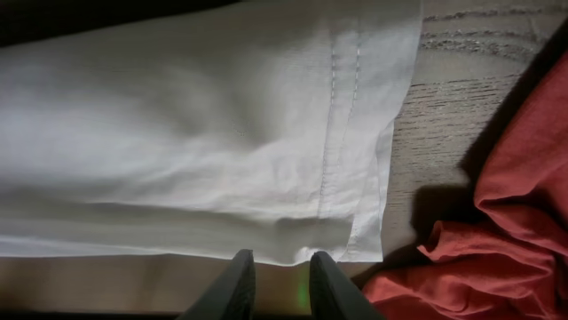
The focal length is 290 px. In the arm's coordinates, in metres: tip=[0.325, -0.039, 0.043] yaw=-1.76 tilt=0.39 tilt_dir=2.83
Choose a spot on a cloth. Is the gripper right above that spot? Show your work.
Cloth: at (196, 124)
Spot straight below the gripper: (287, 162)
Gap right in the picture ≈ -0.036 m
Gap up in the picture ≈ 0.020 m
Picture right, in the arm's axes = (cos(yaw), sin(yaw)) = (cos(-1.76), sin(-1.76)) = (-0.188, -0.982)
Picture up, in the arm's axes = (-sin(yaw), cos(yaw)) = (0.982, -0.188)
Move = gap right × picture right + gap up × picture up = -0.036 × (-0.188, -0.982) + 0.020 × (0.982, -0.188) = (0.026, 0.032) m
New position = tip + move = (0.325, -0.039) + (0.026, 0.032) = (0.351, -0.007) m
Distance to move = √(0.026² + 0.032²) = 0.041 m
Lined up (within 0.02 m)? 0.041 ≥ 0.02, so no
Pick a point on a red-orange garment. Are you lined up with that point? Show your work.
Red-orange garment: at (495, 276)
Spot straight below the gripper: (287, 162)
Gap right in the picture ≈ 0.117 m
Gap up in the picture ≈ -0.067 m
Picture right, in the arm's axes = (cos(yaw), sin(yaw)) = (cos(-1.76), sin(-1.76)) = (-0.188, -0.982)
Picture up, in the arm's axes = (-sin(yaw), cos(yaw)) = (0.982, -0.188)
Move = gap right × picture right + gap up × picture up = 0.117 × (-0.188, -0.982) + (-0.067) × (0.982, -0.188) = (-0.088, -0.102) m
New position = tip + move = (0.325, -0.039) + (-0.088, -0.102) = (0.237, -0.141) m
Distance to move = √((-0.088)² + (-0.102)²) = 0.135 m
Lined up (within 0.02 m)? 0.135 ≥ 0.02, so no
